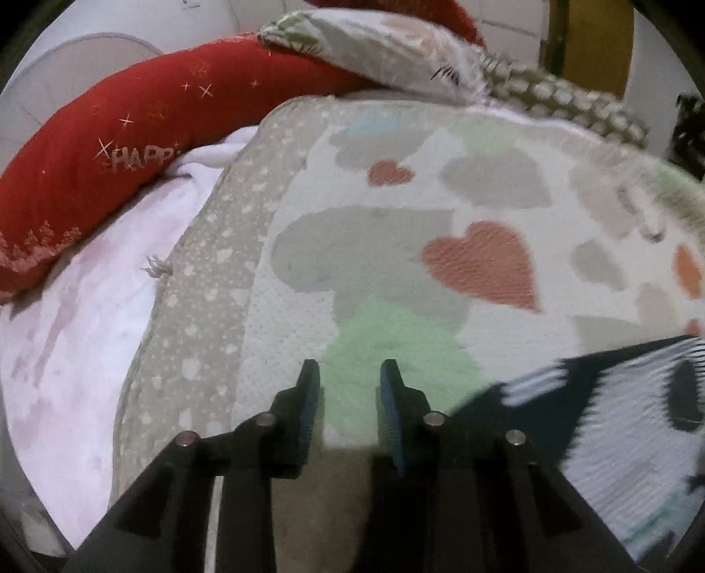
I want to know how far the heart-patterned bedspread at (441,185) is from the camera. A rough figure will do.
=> 9 in
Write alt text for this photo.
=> A black gripper is held over a patterned bedspread with a striped cloth on it and cushions behind.
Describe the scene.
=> A black two-fingered gripper reaches over a bed covered with a pale bedspread patterned with hearts and other shapes. A dark and white striped cloth lies at the lower right. Red, white and green patterned pillows or cushions are along the far side.
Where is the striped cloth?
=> On the patterned bedspread
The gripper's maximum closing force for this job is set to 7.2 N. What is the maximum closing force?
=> The maximum closing force is 7.2 N.
